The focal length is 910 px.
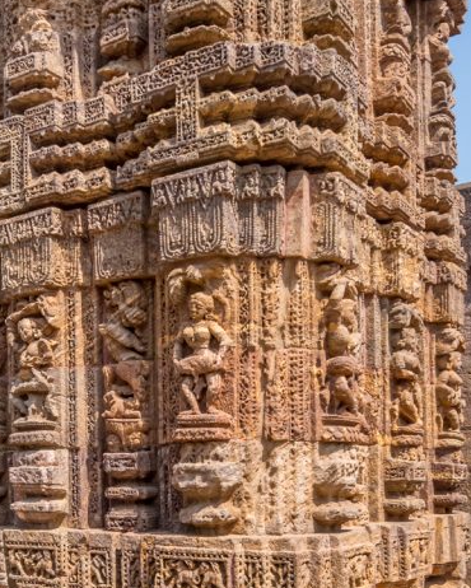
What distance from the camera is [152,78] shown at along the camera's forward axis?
396cm

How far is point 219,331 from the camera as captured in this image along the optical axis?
361 centimetres

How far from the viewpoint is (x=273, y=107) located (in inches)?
146

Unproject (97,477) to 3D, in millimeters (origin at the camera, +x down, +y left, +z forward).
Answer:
(827, 624, 4095)

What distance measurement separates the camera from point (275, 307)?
3675mm

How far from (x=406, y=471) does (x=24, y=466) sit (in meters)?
1.92

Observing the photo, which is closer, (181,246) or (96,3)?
(181,246)

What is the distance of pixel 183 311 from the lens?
372 cm

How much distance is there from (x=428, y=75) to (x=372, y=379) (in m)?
2.15

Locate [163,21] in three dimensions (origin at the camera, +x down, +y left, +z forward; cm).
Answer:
(-123, 32, 400)

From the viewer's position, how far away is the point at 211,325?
11.9 feet

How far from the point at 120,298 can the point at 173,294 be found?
0.44 meters

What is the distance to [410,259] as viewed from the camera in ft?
16.1

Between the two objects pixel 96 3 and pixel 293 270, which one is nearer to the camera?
pixel 293 270

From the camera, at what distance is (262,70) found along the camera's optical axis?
3.69 meters

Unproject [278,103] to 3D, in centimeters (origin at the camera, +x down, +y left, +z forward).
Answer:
(-77, -17, 368)

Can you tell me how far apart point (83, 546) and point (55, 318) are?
1012 mm

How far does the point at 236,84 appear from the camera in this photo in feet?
12.2

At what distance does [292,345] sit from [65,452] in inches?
46.8

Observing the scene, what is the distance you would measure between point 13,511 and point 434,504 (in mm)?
2508
